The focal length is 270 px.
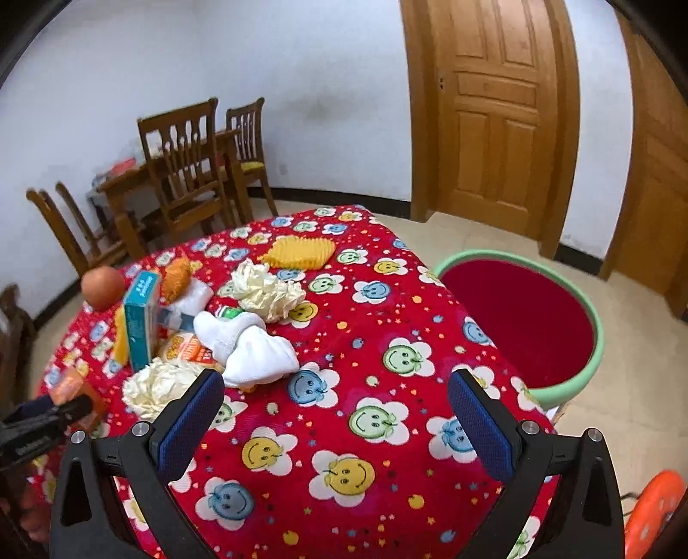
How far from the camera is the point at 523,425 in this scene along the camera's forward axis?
2.43 inches

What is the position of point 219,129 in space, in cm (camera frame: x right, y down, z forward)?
(-115.7, -160.9, 203.7)

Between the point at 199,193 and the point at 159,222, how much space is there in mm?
243

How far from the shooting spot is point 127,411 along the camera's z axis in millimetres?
164

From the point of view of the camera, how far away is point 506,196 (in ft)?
4.48

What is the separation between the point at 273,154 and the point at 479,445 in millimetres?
2344

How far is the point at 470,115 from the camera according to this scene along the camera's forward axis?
119.7cm

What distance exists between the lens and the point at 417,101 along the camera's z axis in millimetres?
1154

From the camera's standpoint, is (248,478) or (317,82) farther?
(317,82)

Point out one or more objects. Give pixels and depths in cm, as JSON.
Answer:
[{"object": "white cloth", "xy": [252, 348], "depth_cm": 15.5}]

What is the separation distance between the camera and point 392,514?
106mm

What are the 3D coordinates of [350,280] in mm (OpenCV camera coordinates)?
(13, -14, 274)

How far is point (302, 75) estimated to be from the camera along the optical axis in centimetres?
138.1

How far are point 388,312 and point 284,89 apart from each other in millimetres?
2054

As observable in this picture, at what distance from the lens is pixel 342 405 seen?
0.547 ft

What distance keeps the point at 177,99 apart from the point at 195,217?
171.8 cm

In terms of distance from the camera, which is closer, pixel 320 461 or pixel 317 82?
pixel 320 461
